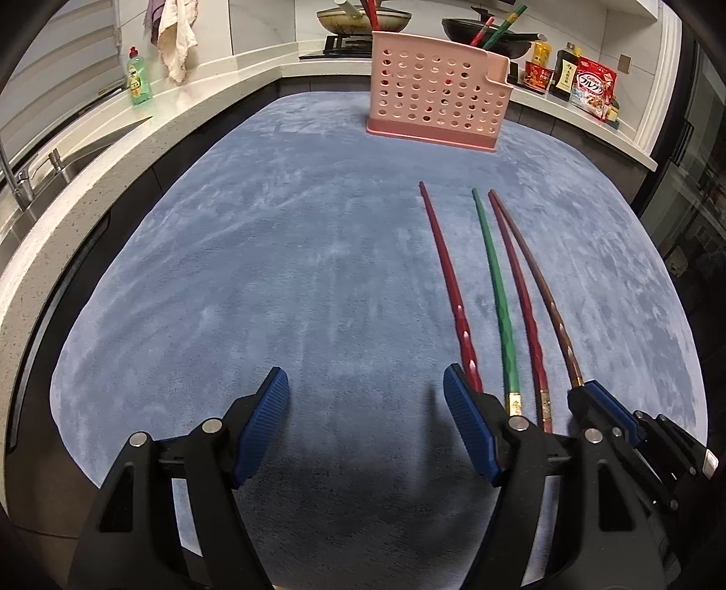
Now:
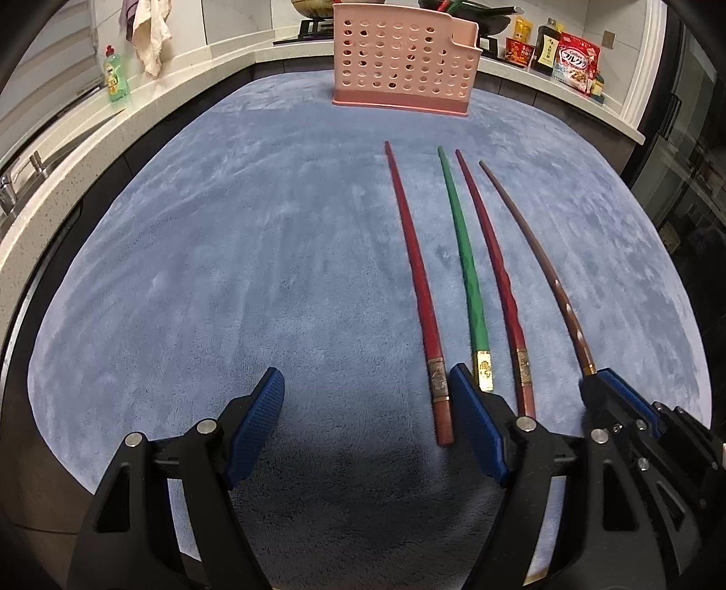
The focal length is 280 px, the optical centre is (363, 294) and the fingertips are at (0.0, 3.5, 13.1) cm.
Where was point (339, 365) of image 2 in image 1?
[396, 405]
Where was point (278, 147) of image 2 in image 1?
[321, 179]
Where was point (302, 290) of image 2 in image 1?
[359, 334]
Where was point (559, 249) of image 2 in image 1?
[579, 295]
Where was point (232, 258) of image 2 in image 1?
[288, 298]
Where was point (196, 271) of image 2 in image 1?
[250, 308]
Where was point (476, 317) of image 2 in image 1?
[509, 362]
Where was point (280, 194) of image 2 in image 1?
[329, 232]
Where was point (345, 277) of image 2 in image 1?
[398, 322]
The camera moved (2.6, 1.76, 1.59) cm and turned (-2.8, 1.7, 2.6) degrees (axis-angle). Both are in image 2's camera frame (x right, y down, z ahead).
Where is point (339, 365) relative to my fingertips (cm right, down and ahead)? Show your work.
In image 1: (396, 405)
Lens distortion: small
Corrected for the turn = (396, 405) rotated by (2.8, -1.7, -2.6) degrees = (392, 388)
Parallax in x = 392 - 339 = 53 px
Pixels from centre = 392 - 363 = 29 px
Depth = (focal length * move right - pixels from centre * move ahead) / parallax = (280 * 2.6 - 29 * 1.59) / 53 = (728 - 46.11) / 53 = 681.89 / 53 = 12.9 cm
Right of the camera ~ -1.2 cm
Down from the camera ~ 3.4 cm
From the fingertips = (right, down, depth) - fingertips = (-1.2, 3.4, 12.9) - (0.0, 3.5, 13.1) = (-1.2, -0.1, -0.2) cm
Would the fingertips close on that exact spot? yes
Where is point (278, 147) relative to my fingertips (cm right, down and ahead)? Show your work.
In image 1: (321, 179)
Lens distortion: too large to triangulate
Depth by eye ~ 22.7 cm
Right of the camera ~ -8.0 cm
Down from the camera ~ -13.8 cm
From the fingertips = (right, down, depth) - fingertips = (-8.0, -13.8, 22.7) - (0.0, 3.5, 13.1) = (-8.0, -17.3, 9.6) cm
Would the fingertips close on that exact spot? no
